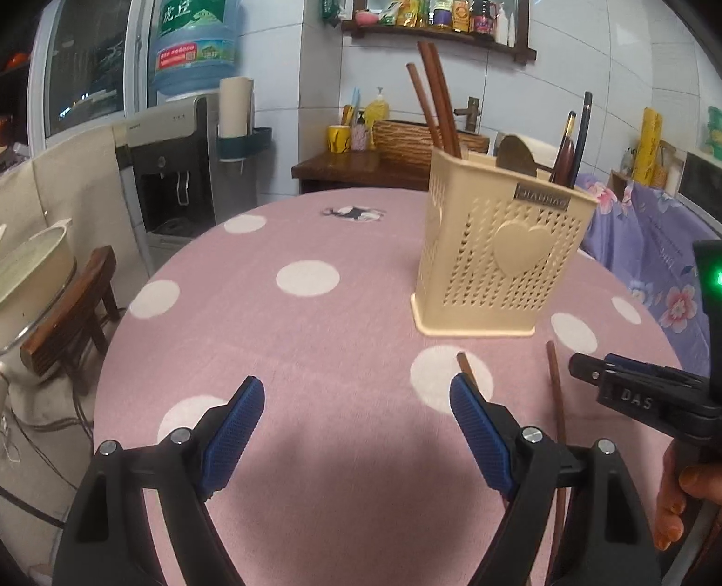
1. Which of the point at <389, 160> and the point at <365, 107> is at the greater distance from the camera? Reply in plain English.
My answer is the point at <365, 107>.
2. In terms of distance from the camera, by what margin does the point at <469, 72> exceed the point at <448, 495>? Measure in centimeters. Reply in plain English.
About 68.9 cm further away.
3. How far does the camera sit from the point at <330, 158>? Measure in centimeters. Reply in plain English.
It's 89.1 cm away.
